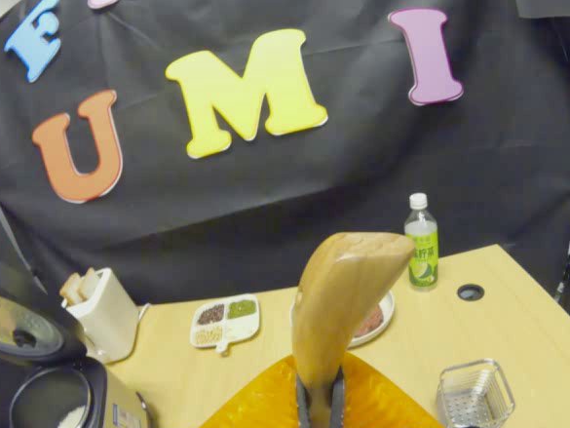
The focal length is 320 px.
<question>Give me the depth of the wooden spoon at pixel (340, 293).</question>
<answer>approx. 9 cm</answer>
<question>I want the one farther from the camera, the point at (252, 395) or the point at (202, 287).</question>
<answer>the point at (202, 287)</answer>
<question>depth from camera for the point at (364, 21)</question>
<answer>approx. 66 cm</answer>
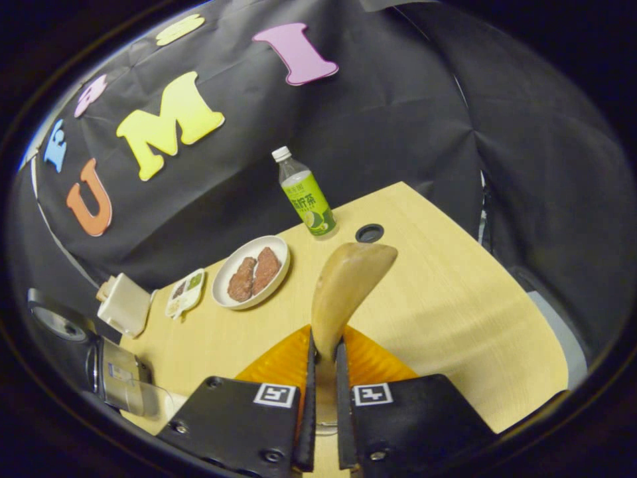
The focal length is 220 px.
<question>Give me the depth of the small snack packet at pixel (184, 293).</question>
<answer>approx. 50 cm</answer>
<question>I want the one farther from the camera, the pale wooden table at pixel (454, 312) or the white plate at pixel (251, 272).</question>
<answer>the white plate</answer>
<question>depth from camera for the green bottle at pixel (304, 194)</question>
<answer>approx. 38 cm</answer>
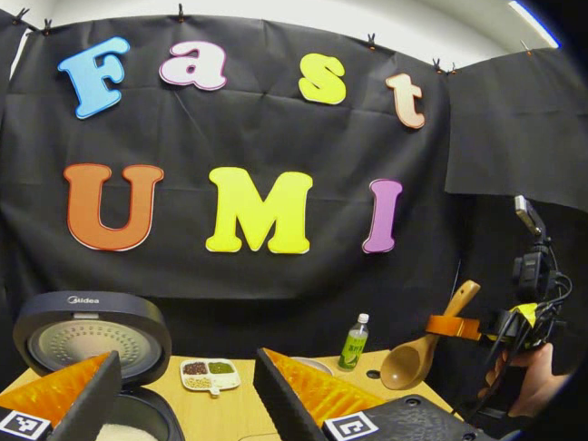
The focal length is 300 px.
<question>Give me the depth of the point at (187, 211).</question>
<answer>approx. 81 cm</answer>
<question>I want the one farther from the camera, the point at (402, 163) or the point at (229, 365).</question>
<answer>the point at (402, 163)</answer>
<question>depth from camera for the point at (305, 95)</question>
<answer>approx. 89 cm</answer>
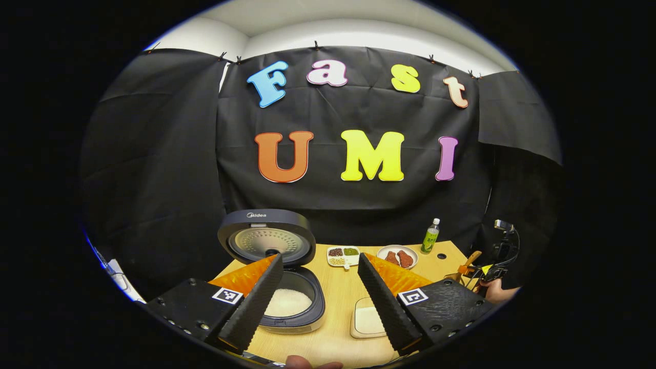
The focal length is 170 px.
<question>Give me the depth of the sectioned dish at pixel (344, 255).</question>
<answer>approx. 63 cm</answer>
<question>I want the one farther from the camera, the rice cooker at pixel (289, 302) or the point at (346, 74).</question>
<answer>the point at (346, 74)</answer>
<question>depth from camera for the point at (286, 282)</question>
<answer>approx. 40 cm</answer>
